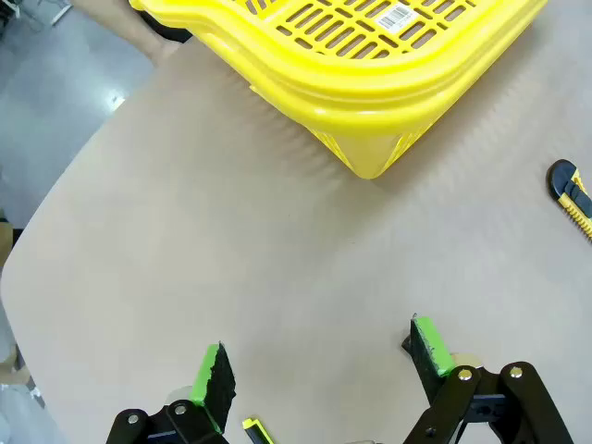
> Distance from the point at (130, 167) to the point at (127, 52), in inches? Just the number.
68.1
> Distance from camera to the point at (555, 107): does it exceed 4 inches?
Yep
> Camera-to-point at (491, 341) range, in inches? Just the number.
8.3
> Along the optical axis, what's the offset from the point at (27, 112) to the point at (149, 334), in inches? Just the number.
-56.1
